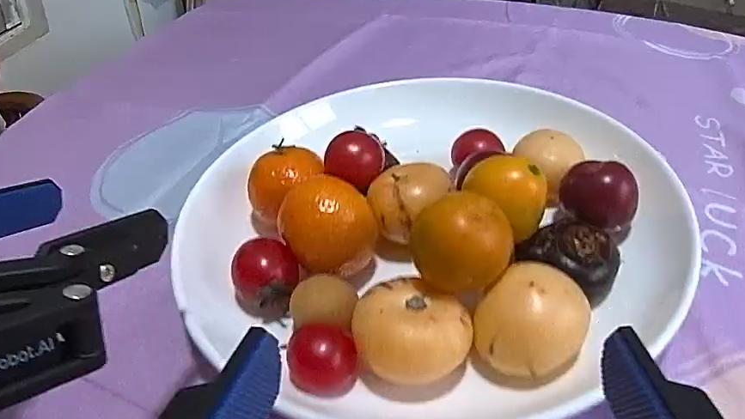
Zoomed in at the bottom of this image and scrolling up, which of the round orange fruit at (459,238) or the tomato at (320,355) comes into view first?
the tomato
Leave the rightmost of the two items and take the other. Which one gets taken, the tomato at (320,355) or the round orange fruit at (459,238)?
the tomato
